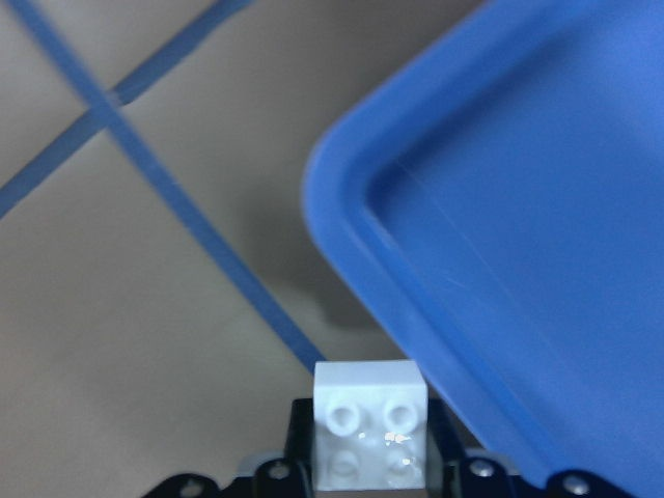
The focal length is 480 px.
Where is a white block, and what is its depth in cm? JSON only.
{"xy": [369, 404], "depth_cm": 13.5}
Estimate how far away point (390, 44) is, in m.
0.210
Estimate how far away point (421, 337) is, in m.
0.193
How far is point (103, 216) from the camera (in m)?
0.220
